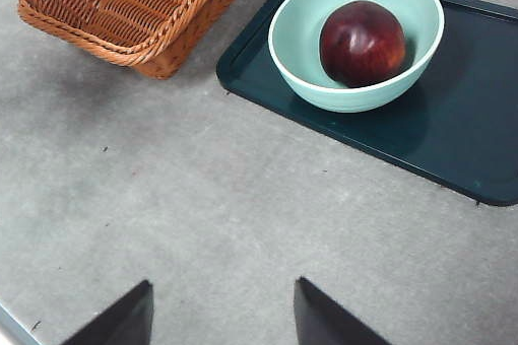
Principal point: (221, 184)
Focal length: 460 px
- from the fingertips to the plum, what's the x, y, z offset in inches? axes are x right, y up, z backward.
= (3.8, 5.0, -7.7)
